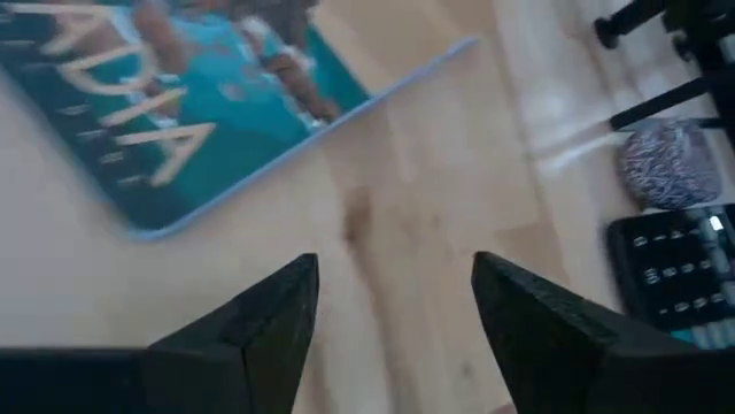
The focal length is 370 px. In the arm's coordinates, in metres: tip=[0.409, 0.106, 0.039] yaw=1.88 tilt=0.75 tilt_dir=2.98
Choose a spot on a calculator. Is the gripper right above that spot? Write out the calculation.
Calculator: pixel (672, 247)
Going straight down, the gripper lands at: (345, 284)
Gap right in the image ~ 0.212 m
Gap up in the image ~ 0.030 m
Image right, in the arm's axes = (cos(yaw), sin(yaw)) = (cos(1.88), sin(1.88)) = (-0.304, 0.953)
Image up, in the arm's axes = (-sin(yaw), cos(yaw)) = (-0.953, -0.304)
Move = gap right * image right + gap up * image up = 0.212 * (-0.304, 0.953) + 0.030 * (-0.953, -0.304) = (-0.093, 0.193) m
Goal = tip + move = (0.409, 0.106) + (-0.093, 0.193) = (0.316, 0.299) m
Distance to move = sqrt((-0.093)**2 + 0.193**2) = 0.214 m
Lined up (within 0.02 m)? 0.214 >= 0.02, so no
